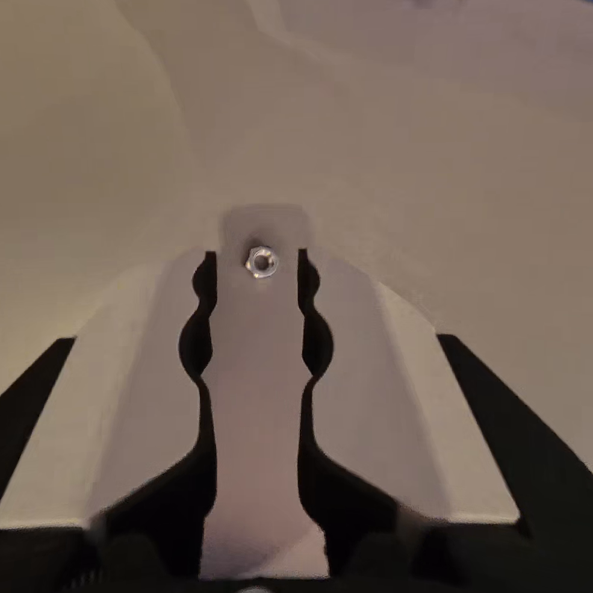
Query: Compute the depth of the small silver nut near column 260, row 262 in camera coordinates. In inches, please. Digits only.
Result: 10.4
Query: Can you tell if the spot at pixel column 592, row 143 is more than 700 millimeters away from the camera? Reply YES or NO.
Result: NO
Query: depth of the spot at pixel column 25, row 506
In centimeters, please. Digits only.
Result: 6.3
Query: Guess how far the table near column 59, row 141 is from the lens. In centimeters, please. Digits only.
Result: 24.1
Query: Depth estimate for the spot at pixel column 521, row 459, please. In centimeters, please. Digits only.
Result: 7.5
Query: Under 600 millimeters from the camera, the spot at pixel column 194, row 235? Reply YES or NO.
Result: YES
